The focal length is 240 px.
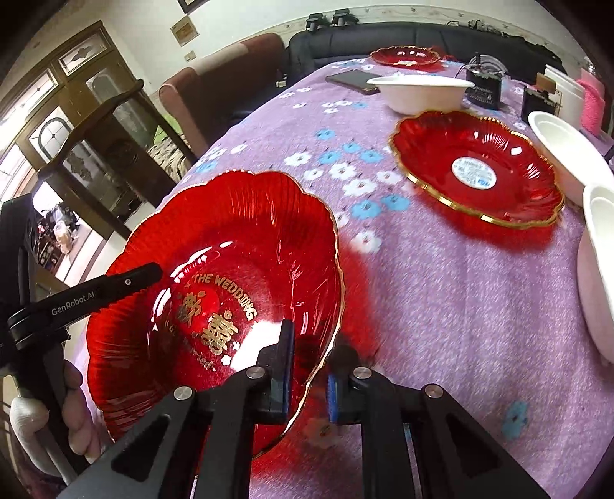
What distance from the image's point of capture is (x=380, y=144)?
0.207m

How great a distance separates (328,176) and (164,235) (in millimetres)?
159

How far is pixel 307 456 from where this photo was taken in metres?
0.095

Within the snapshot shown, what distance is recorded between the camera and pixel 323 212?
0.138 metres

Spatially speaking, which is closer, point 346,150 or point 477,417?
point 477,417

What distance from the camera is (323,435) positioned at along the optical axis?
0.327 feet

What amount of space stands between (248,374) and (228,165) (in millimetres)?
249

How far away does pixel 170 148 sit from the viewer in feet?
5.333

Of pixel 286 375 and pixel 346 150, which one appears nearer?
pixel 286 375

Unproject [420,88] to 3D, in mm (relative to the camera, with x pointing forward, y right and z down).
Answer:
(162, 116, -175)

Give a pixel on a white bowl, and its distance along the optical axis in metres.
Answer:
[418, 92], 0.169 metres

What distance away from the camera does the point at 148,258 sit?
18.4cm

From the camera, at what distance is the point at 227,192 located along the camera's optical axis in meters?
0.176

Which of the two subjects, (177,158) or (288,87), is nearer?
(288,87)

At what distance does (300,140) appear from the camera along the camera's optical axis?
0.247m

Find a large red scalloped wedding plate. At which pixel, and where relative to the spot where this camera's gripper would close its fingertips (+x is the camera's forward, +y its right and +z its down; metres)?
(230, 268), offset (0.049, -0.058, -0.033)

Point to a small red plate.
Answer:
(405,55)

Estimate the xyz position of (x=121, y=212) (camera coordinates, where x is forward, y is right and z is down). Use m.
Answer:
(2.180, -2.198, -0.635)

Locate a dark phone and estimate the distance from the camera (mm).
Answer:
[351, 80], 328 mm

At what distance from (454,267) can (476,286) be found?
0.063ft

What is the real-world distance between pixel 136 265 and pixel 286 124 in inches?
9.95
